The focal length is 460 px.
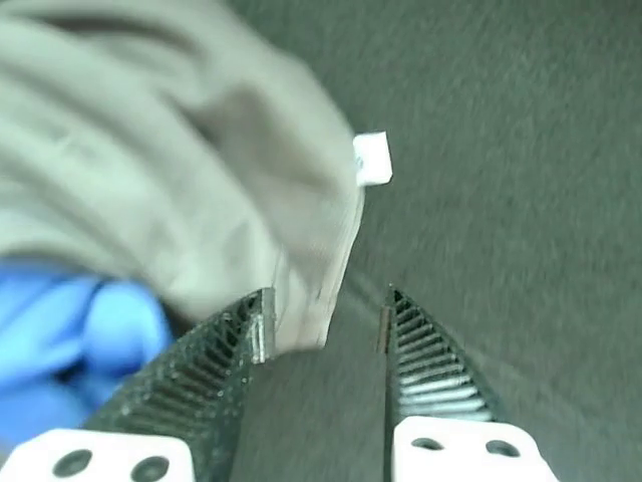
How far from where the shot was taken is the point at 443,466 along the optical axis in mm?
73
